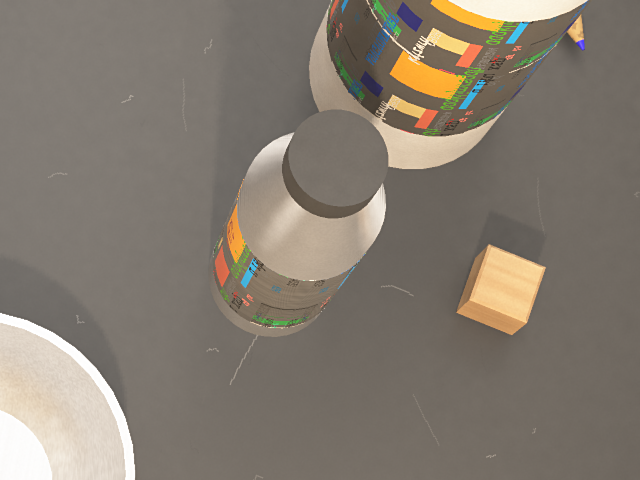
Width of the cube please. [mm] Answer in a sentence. The cube is approximately 27mm in width.
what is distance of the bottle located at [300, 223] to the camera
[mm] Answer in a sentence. From where the picture was taken, the bottle located at [300, 223] is about 559mm away.
